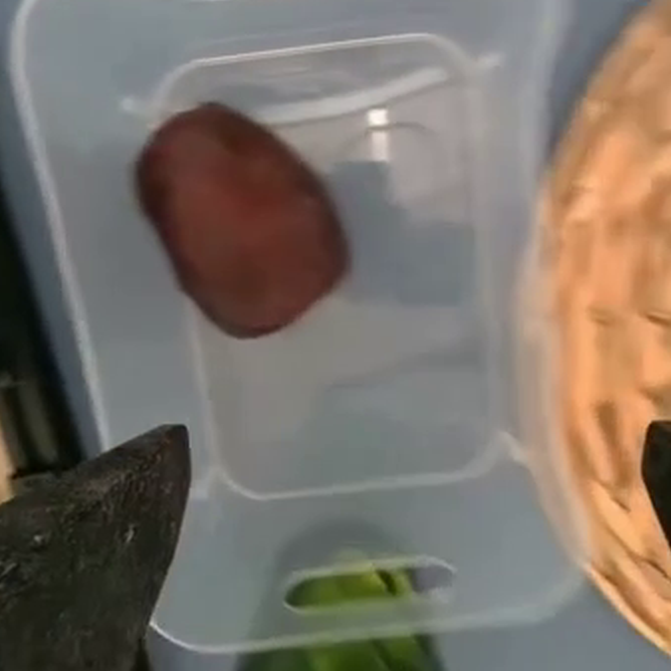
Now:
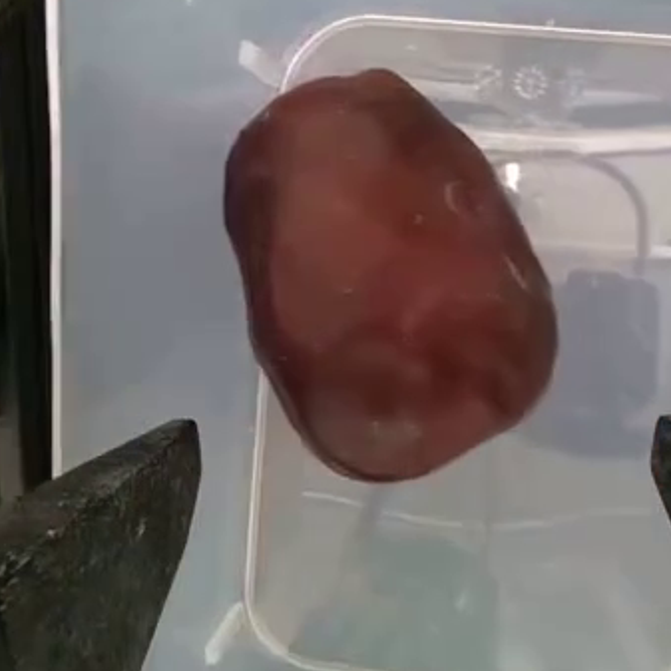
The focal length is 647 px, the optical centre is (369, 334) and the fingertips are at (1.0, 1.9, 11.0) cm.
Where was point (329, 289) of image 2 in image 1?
[209, 237]
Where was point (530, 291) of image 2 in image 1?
[324, 210]
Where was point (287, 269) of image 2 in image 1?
[184, 230]
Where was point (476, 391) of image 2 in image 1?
[306, 269]
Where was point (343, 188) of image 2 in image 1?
[203, 178]
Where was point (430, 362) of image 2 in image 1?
[275, 261]
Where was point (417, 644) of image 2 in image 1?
[323, 461]
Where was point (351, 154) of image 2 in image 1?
[204, 157]
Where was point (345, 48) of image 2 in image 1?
[190, 82]
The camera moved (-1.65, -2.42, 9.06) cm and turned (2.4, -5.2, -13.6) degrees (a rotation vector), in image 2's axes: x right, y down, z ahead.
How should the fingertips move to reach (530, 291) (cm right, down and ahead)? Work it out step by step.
In image 1: (324, 210)
Lens distortion: small
Without the rotation = (324, 210) rotated by (-2.4, 5.2, 13.6) degrees = (409, 238)
Disparity in x = 409 − 530 = -121 px
Pixels from centre = 409 − 369 = 40 px
Depth = (focal length × move right − pixels from centre × move ahead) ÷ disparity = (647 × (-1.65) − 40 × 9.06) ÷ (-121) = (-1067.55 − 362.4) ÷ (-121) = -1429.95 ÷ (-121) = 11.8 cm
Right of the camera = (x − centre x) × depth ÷ focal length = (530 − 369) × 11.8 ÷ 647 = 2.9 cm
Down from the camera = (y − centre y) × depth ÷ focal length = (291 − 334) × 11.8 ÷ 647 = -0.8 cm
Offset = (right, down, depth) − fingertips = (2.9, -0.8, 11.8) − (1.0, 1.9, 11.0) = (1.9, -2.7, 0.8) cm
Is that point where the fingertips would close? no
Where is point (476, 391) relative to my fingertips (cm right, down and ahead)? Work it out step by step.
In image 1: (306, 269)
Lens distortion: small
Without the rotation = (306, 269) rotated by (-2.4, 5.2, 13.6) degrees = (378, 290)
Disparity in y = 290 − 391 = -101 px
Pixels from centre = 290 − 334 = -44 px
Depth = (focal length × move down − pixels from centre × move ahead) ÷ disparity = (647 × (-2.42) − (-44) × 9.06) ÷ (-101) = (-1565.74 − (-398.64)) ÷ (-101) = -1167.1 ÷ (-101) = 11.6 cm
Right of the camera = (x − centre x) × depth ÷ focal length = (476 − 369) × 11.6 ÷ 647 = 1.9 cm
Down from the camera = (y − centre y) × depth ÷ focal length = (391 − 334) × 11.6 ÷ 647 = 1.0 cm
Offset = (right, down, depth) − fingertips = (1.9, 1.0, 11.6) − (1.0, 1.9, 11.0) = (0.9, -0.9, 0.6) cm
Is that point where the fingertips would close? maybe
